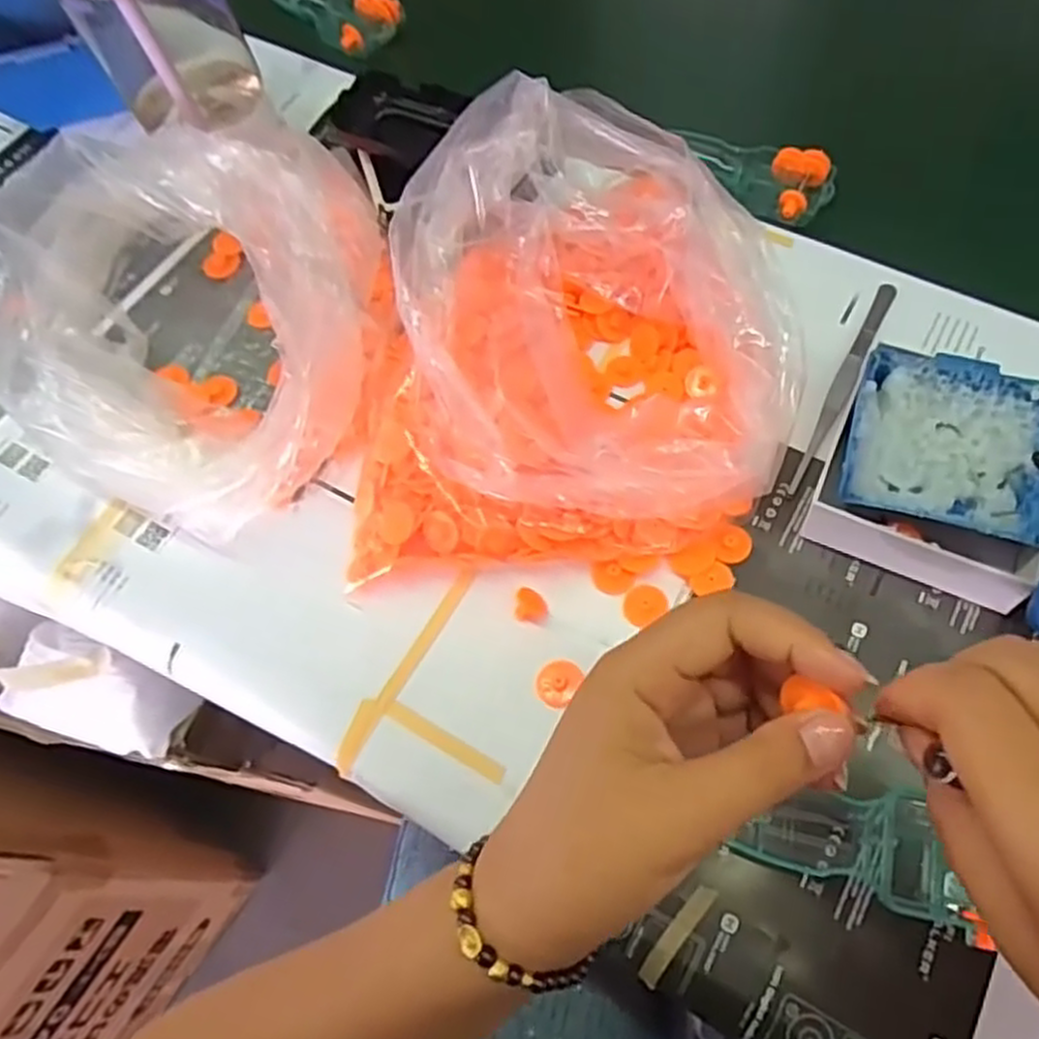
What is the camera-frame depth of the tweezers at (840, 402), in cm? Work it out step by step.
Opposite edges: (888, 283), (794, 493)
Physical size parallel to the image plane: about 13.0 cm
Apparent size = sqrt((888 - 794)^2 + (493 - 283)^2) = 230 px
Focal length: about 770 px
Depth = focal length * physical size / apparent size = 770 * 13.0 / 230 = 43.5 cm
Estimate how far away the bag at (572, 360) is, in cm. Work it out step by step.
Opposite edges: (522, 73), (522, 563)
Physical size parallel to the image plane: about 25.5 cm
Apparent size = 563 - 73 = 490 px
Depth = focal length * physical size / apparent size = 770 * 25.5 / 490 = 40.1 cm
